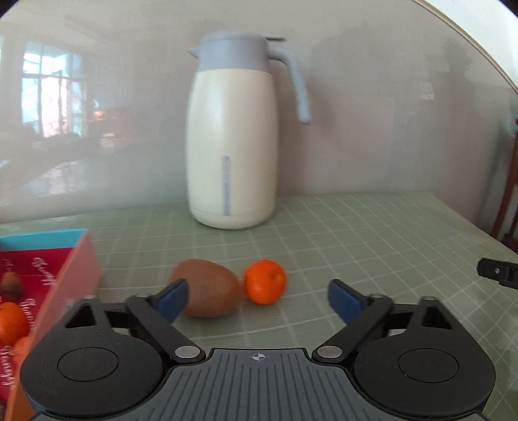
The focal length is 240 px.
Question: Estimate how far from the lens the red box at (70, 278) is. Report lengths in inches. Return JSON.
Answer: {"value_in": 5.8}

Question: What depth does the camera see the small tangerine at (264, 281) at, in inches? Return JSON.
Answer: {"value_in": 7.6}

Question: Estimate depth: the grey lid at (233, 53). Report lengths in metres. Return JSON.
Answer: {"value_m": 0.236}

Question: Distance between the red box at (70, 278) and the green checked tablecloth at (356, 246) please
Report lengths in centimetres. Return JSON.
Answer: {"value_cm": 31.6}

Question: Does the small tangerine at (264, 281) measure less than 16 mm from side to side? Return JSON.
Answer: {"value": false}

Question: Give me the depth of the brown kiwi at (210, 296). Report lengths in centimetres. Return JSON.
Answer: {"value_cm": 17.3}

